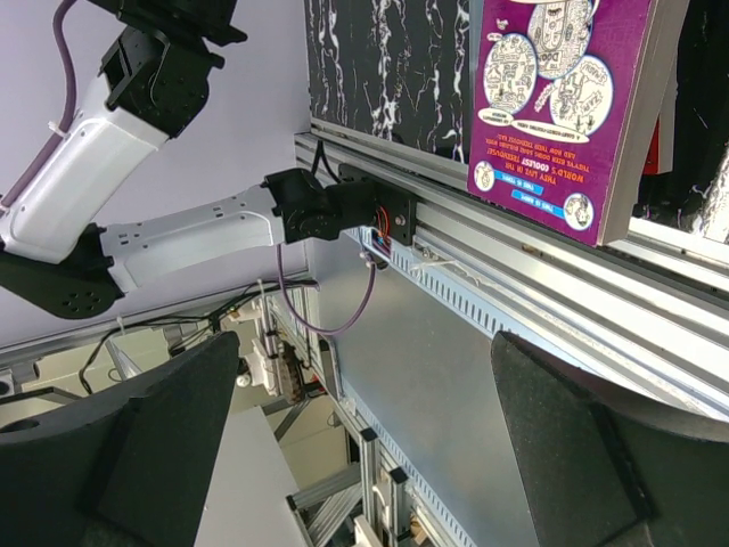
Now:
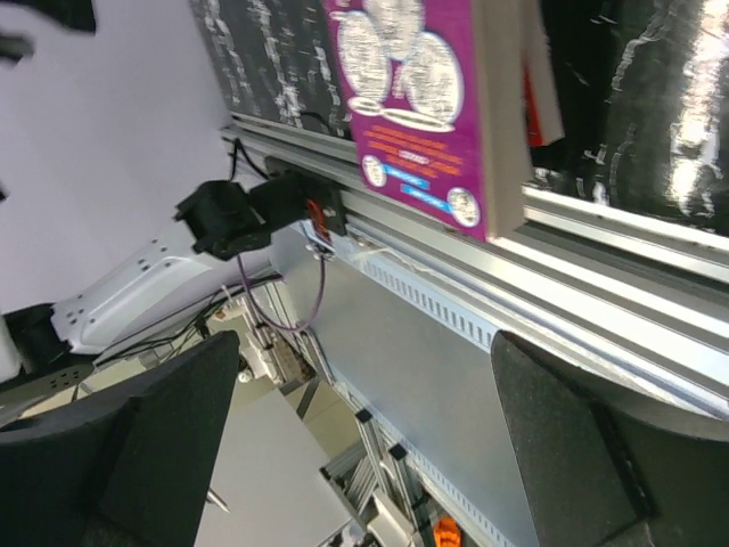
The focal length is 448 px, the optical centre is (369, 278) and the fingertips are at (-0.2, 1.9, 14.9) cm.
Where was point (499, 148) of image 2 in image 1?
[627, 163]
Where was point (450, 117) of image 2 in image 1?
[590, 130]
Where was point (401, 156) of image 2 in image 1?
[522, 163]
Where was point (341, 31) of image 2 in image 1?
[494, 50]
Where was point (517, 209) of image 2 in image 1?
[624, 222]
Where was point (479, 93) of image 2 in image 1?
[626, 110]
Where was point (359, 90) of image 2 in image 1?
[495, 102]
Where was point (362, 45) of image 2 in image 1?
[512, 63]
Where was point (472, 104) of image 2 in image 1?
[617, 119]
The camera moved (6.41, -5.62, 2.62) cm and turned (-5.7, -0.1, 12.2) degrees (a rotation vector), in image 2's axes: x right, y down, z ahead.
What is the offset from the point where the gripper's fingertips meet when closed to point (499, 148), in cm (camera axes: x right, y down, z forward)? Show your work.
Same point in image 1: (627, 163)
Lens distortion: small
With the camera's turn undone = (627, 163) rotated by (5.7, 0.1, -12.2) degrees = (602, 59)
Disparity in x = 602 - 499 = 103 px
Pixels from centre = 602 - 369 = 233 px
Depth = (focal length × move right - pixels from centre × move ahead) / disparity = (448 × 6.41 - 233 × 2.62) / 103 = (2871.68 - 610.46) / 103 = 2261.22 / 103 = 22.0 cm
Right of the camera = (x - centre x) × depth / focal length = (499 - 369) × 22.0 / 448 = 6.4 cm
Down from the camera = (y - centre y) × depth / focal length = (148 - 278) × 22.0 / 448 = -6.4 cm
From the fingertips = (right, down, depth) - fingertips = (6.4, -6.4, 22.0) - (-0.2, 1.9, 14.9) = (6.6, -8.3, 7.1) cm
If I closed now, would that point be between the fingertips? no
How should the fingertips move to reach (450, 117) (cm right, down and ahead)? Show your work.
Same point in image 1: (590, 130)
Lens distortion: small
With the camera's turn undone = (590, 130) rotated by (5.7, 0.1, -12.2) degrees = (558, 33)
Disparity in x = 558 - 450 = 108 px
Pixels from centre = 558 - 369 = 189 px
Depth = (focal length × move right - pixels from centre × move ahead) / disparity = (448 × 6.41 - 189 × 2.62) / 108 = (2871.68 - 495.18) / 108 = 2376.5 / 108 = 22.0 cm
Right of the camera = (x - centre x) × depth / focal length = (450 - 369) × 22.0 / 448 = 4.0 cm
Down from the camera = (y - centre y) × depth / focal length = (117 - 278) × 22.0 / 448 = -7.9 cm
From the fingertips = (right, down, depth) - fingertips = (4.0, -7.9, 22.0) - (-0.2, 1.9, 14.9) = (4.2, -9.8, 7.1) cm
If I closed now, would that point be between the fingertips? no
